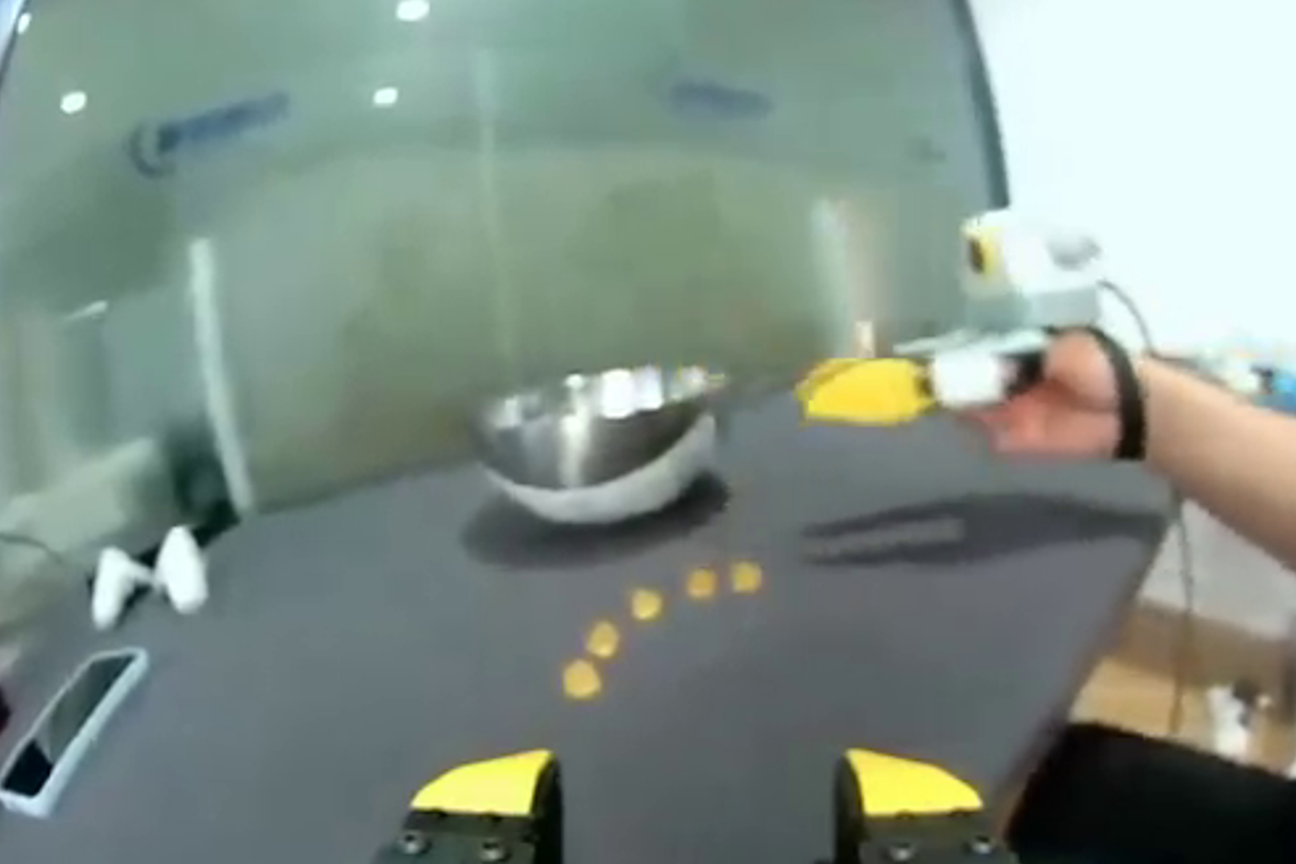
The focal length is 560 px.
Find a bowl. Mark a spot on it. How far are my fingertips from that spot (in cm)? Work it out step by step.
Where the fingertips would meet: pixel (689, 709), depth ≈ 12.4 cm
Bowl: pixel (604, 446), depth ≈ 31.5 cm
Forward = object depth − fingertip depth = 31.5 − 12.4 = 19.1 cm
Right of the fingertips ≈ -5.2 cm
Down from the fingertips ≈ -7.8 cm
Total distance = √(forward² + right² + down²) = √(19.1² + (-5.2)² + (-7.8)²) = 21.3 cm
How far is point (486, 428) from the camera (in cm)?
33.1
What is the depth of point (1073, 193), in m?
1.064
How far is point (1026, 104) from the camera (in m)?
1.037
